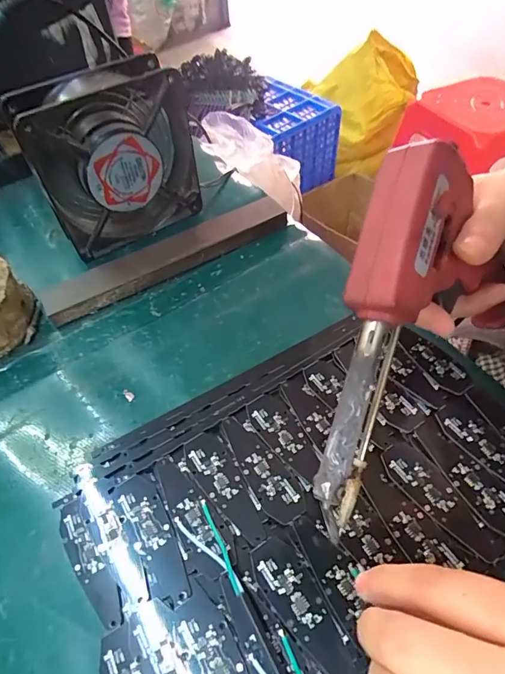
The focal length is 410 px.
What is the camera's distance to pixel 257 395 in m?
0.259

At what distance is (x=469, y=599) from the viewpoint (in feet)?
0.448

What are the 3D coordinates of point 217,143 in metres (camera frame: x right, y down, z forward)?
(-0.058, -0.319, 0.692)

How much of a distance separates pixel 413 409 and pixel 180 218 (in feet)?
0.844

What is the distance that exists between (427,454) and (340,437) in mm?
79

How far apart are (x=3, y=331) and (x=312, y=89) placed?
1381mm

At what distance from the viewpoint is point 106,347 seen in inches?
11.78

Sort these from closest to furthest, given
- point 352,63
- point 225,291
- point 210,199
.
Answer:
point 225,291, point 210,199, point 352,63

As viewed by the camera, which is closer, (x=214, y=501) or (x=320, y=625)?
(x=320, y=625)

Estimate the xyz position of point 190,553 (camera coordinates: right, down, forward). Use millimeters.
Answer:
(-31, 108, 204)

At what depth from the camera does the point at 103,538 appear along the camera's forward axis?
0.698 ft

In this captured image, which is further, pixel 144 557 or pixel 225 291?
pixel 225 291

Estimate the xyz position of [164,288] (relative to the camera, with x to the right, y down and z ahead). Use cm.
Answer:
(-7.0, -3.8, 32.9)

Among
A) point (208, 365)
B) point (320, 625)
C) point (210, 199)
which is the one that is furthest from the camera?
point (210, 199)

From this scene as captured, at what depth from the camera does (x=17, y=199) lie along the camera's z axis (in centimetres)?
40.3

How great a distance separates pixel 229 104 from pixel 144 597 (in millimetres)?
1142

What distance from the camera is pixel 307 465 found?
230mm

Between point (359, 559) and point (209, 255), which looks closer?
point (359, 559)

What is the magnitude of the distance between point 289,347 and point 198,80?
3.383 ft

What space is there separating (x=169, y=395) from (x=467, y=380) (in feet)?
0.619

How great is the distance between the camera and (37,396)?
0.278 m

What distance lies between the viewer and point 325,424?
0.241 metres

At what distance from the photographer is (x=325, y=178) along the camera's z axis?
50.19 inches
